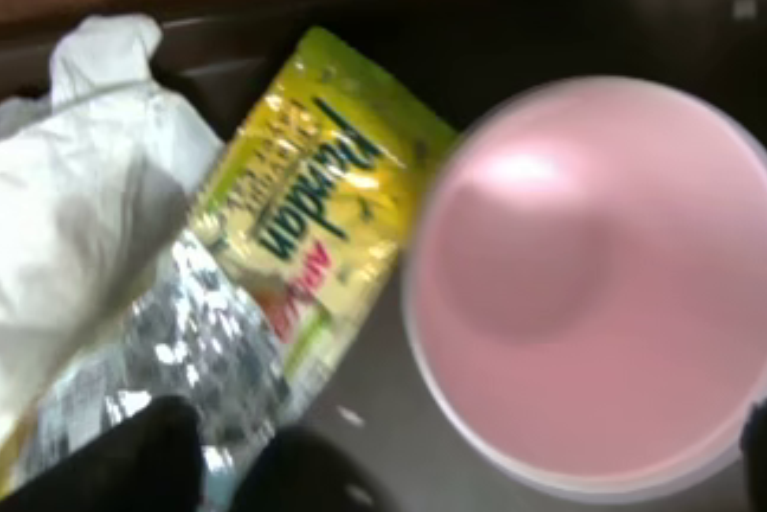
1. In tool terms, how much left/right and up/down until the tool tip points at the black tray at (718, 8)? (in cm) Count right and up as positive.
[7.4, 1.1]
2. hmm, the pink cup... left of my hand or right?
right
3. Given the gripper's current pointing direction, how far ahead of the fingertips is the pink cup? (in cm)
7.2
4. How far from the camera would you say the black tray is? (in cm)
23.6
